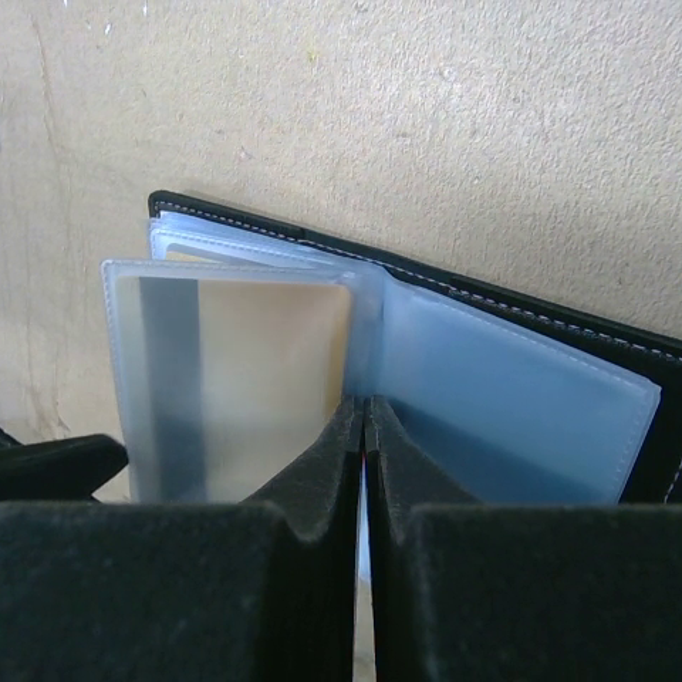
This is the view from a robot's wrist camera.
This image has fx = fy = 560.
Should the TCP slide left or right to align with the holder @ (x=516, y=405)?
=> right
